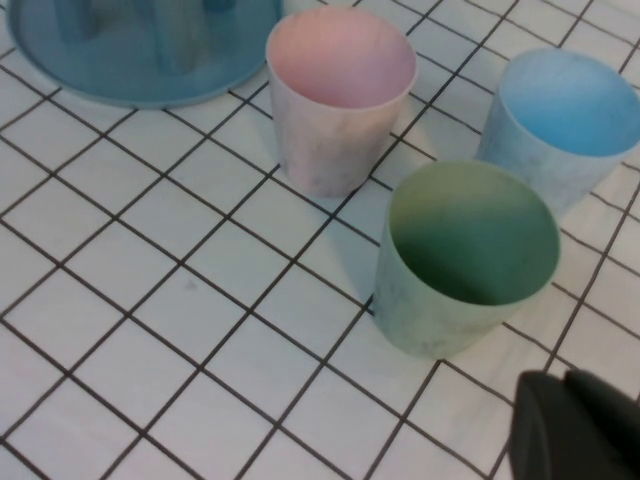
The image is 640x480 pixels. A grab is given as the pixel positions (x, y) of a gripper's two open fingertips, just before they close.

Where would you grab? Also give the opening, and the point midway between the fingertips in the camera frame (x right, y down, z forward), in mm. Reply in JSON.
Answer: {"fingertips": [[370, 215], [542, 312]], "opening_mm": 90, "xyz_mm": [64, 4, 284]}

